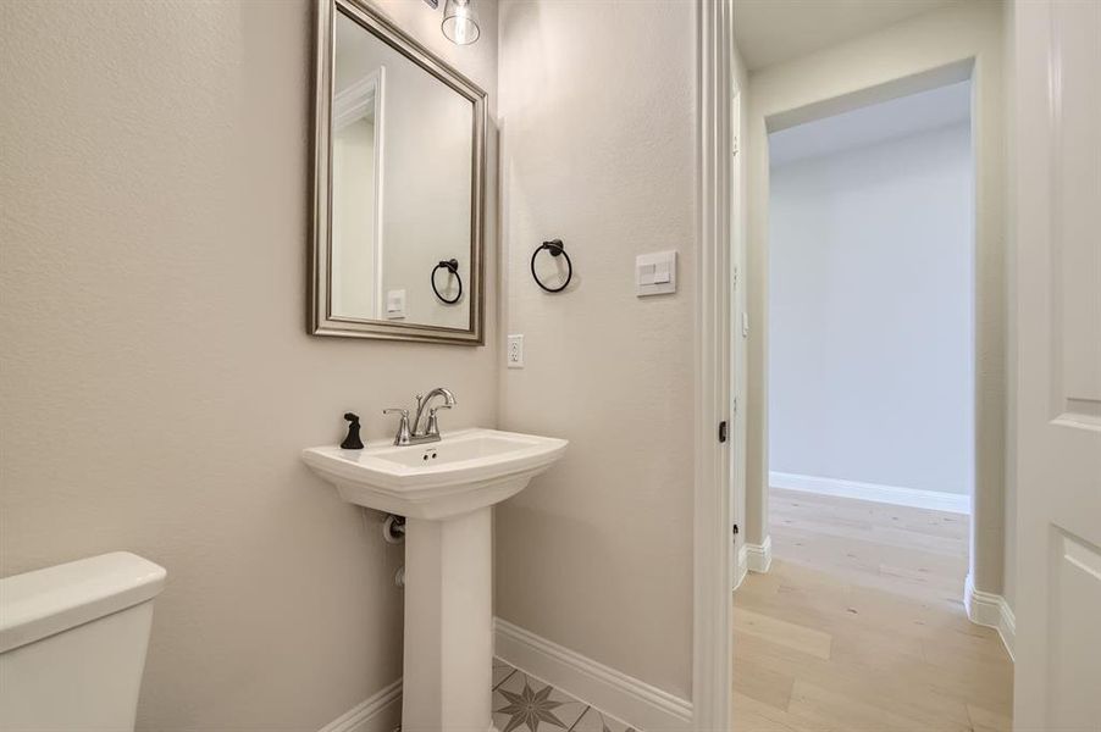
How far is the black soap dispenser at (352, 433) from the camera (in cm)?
115.9
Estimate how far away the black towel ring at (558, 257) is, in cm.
146.9
